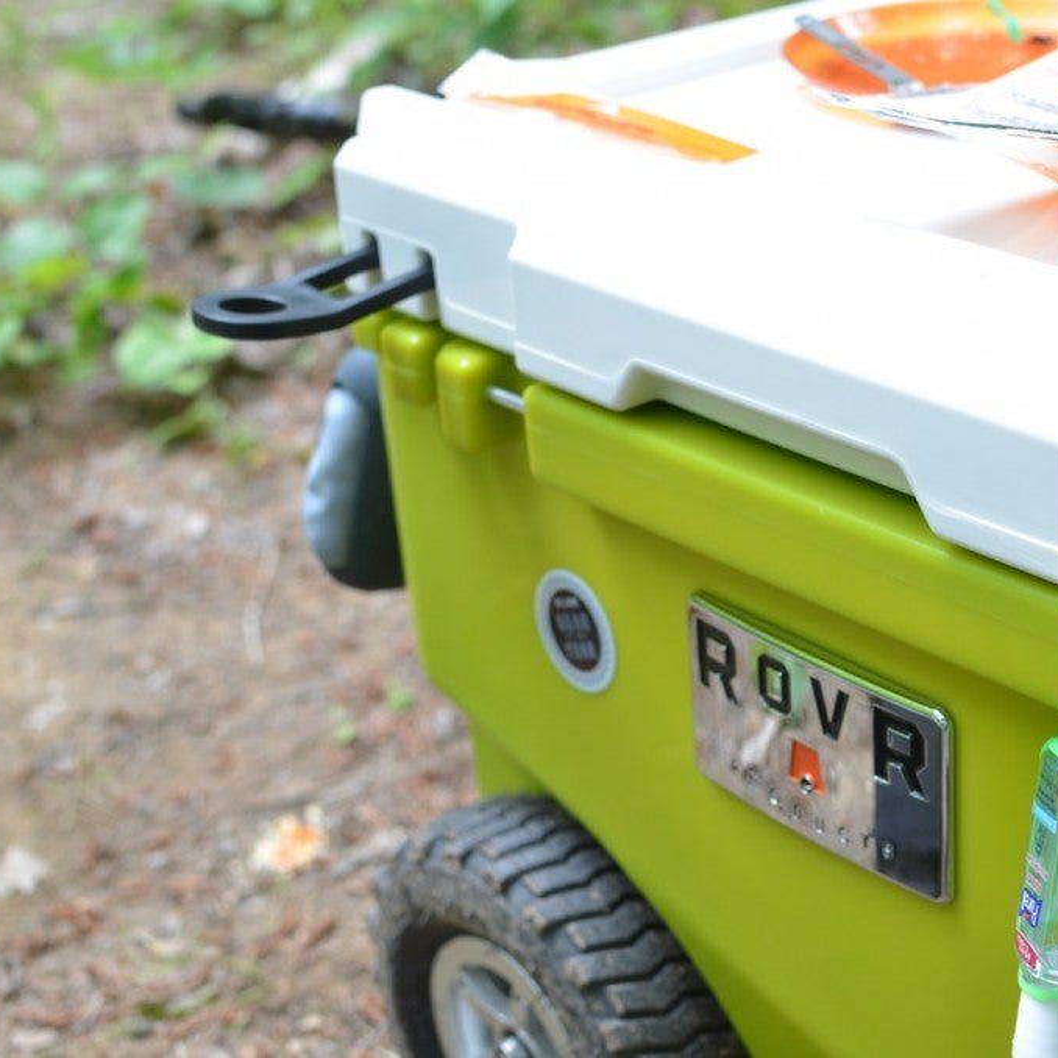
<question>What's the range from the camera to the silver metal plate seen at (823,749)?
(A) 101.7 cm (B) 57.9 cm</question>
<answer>(A)</answer>
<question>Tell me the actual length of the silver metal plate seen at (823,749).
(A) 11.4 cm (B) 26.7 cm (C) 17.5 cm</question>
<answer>(A)</answer>
